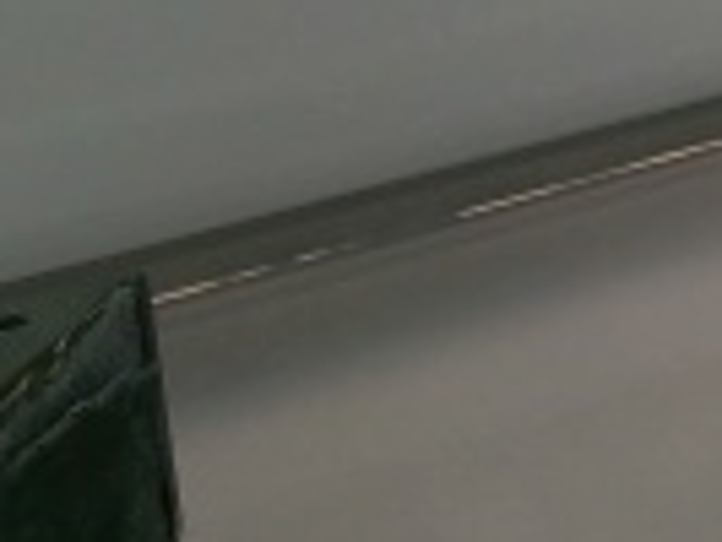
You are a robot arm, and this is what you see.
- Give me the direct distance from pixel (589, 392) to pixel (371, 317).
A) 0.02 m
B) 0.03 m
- B
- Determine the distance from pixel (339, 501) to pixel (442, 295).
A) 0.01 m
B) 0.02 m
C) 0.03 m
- C
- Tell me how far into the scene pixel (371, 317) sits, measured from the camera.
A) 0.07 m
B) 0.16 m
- B
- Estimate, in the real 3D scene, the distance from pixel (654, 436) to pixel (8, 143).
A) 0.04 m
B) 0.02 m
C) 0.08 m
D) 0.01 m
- C
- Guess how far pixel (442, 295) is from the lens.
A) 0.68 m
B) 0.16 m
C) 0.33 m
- B
